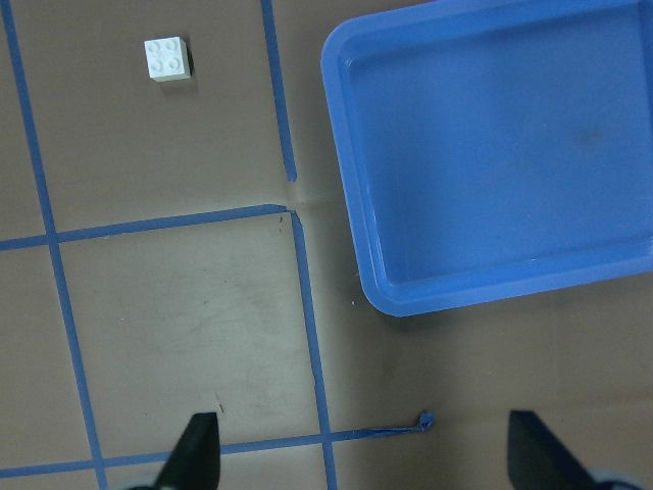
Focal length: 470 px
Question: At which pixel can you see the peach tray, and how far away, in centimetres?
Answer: no peach tray visible

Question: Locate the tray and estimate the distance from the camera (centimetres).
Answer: (489, 153), 45 cm

